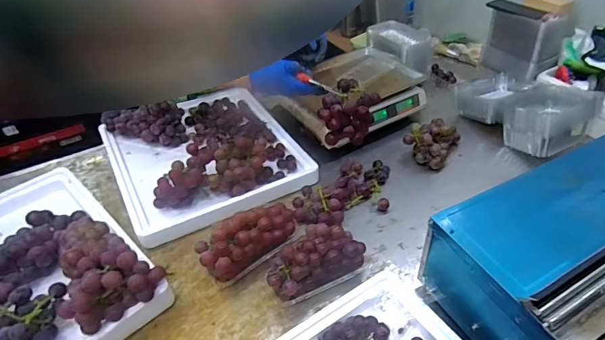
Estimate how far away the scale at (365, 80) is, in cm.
109.7
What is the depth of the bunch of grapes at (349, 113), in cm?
81.4
